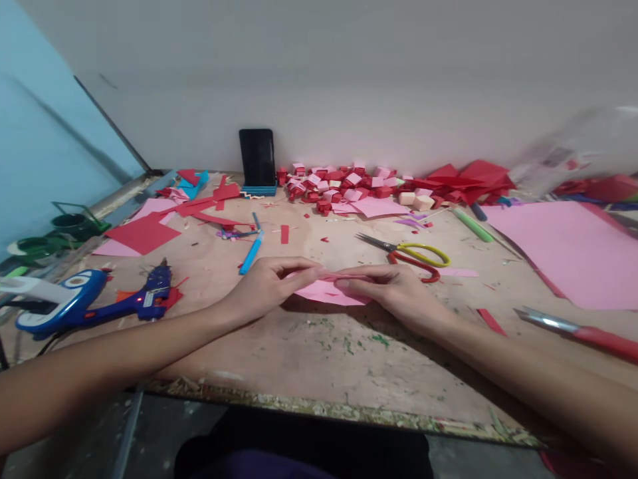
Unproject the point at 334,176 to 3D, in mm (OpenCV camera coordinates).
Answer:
(34, -204, 517)

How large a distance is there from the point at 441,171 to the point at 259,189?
0.45 metres

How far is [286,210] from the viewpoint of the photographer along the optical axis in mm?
467

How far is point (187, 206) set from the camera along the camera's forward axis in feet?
1.49

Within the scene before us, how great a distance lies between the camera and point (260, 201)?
1.602 feet

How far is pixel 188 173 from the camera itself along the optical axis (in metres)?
0.53

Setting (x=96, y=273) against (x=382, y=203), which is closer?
(x=96, y=273)

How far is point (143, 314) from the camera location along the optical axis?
256 mm

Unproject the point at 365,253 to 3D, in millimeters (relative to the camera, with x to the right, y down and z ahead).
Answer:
(80, 34, 384)

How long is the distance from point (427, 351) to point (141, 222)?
1.890 feet

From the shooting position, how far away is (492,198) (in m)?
0.55

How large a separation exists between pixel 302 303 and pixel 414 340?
15.1cm

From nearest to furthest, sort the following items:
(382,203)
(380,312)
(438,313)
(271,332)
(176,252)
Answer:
(438,313)
(271,332)
(380,312)
(176,252)
(382,203)

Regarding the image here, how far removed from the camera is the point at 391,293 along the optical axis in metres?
0.25

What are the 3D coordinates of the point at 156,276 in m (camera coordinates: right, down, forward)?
(-0.246, 0.073, 0.290)

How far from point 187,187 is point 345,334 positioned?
0.56 m

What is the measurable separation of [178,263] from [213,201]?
0.23 meters

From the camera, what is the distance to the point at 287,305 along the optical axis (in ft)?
0.99

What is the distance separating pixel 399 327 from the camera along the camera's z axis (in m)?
0.29

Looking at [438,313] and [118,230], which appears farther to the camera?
[118,230]

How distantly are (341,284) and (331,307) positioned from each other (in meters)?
0.06

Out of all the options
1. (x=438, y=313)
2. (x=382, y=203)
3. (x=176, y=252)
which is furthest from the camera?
(x=382, y=203)

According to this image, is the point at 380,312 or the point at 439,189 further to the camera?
the point at 439,189
